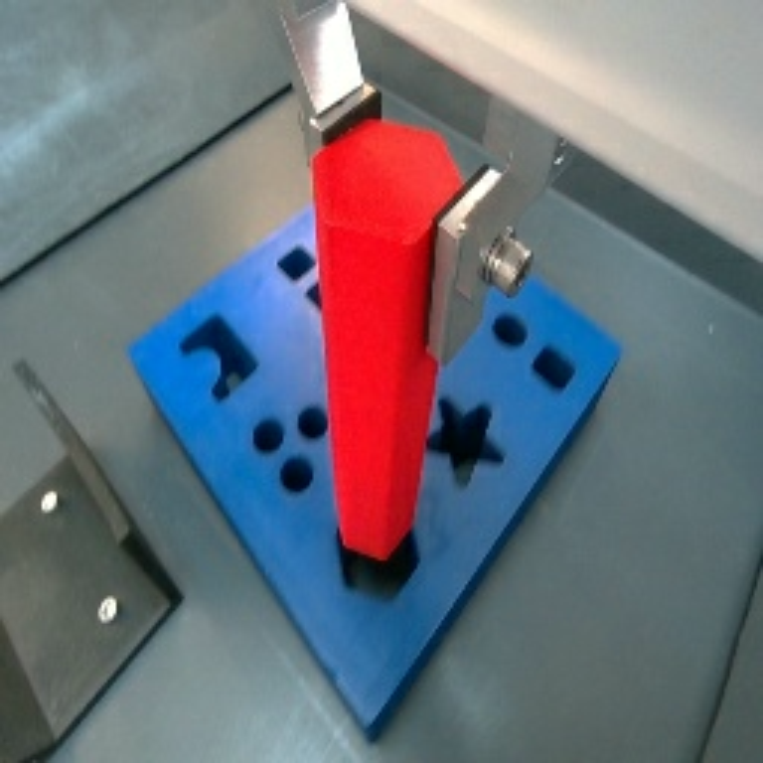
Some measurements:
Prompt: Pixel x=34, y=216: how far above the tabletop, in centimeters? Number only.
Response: 2.1

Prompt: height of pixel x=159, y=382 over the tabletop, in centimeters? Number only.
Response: 5.0

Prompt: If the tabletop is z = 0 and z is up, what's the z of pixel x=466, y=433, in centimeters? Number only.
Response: 3.5

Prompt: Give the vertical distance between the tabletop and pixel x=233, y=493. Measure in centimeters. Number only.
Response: 5.0

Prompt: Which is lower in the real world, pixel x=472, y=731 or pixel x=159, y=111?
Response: pixel x=472, y=731

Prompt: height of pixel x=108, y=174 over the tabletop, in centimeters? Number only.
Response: 1.9

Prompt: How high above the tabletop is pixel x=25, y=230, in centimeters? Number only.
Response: 1.8

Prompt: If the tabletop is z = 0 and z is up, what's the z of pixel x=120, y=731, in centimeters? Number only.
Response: 0.0

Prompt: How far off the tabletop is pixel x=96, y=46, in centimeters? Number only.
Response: 7.5

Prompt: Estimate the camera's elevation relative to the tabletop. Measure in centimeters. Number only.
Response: 27.8

